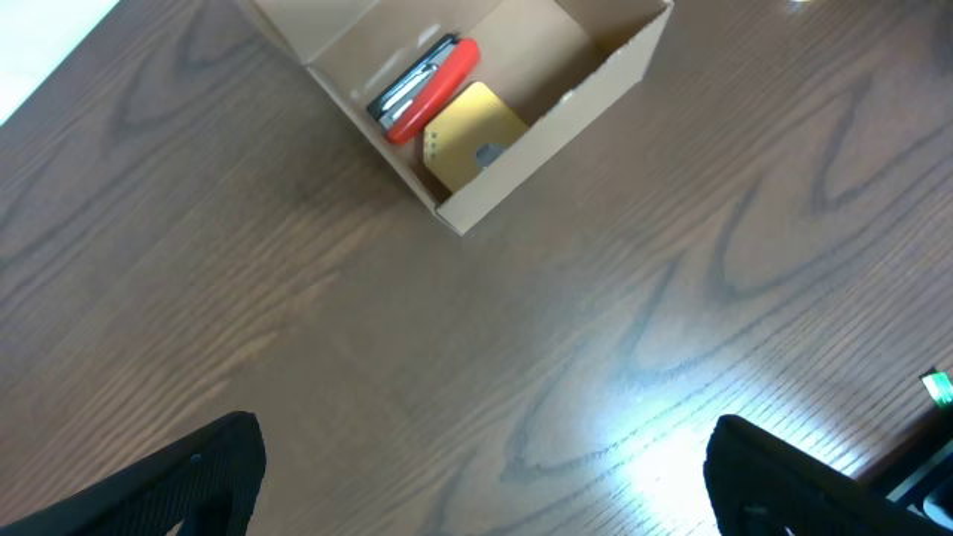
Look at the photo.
Is the yellow notepad at (478, 127) located at a straight-line distance greater than 20 in from the gripper's fingertips?
no
Straight-line distance from the fingertips of the gripper to the box at (568, 49): greater than 6.6 in?
yes
